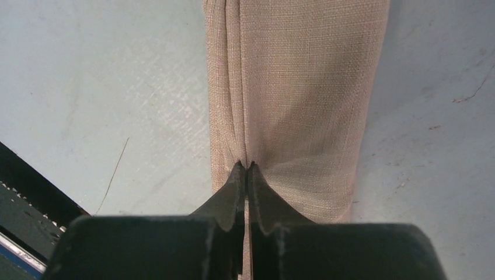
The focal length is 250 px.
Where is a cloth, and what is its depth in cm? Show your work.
Position in the image: (293, 52)
Opposite edges: (209, 111), (366, 111)
Apparent size = 366 - 209 = 157 px
Physical size ≈ 8.8 cm
Distance = focal length · physical size / apparent size = 250 · 8.8 / 157 = 14.0 cm
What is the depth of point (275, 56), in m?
0.137
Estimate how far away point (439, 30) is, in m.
0.122
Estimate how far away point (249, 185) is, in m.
0.110
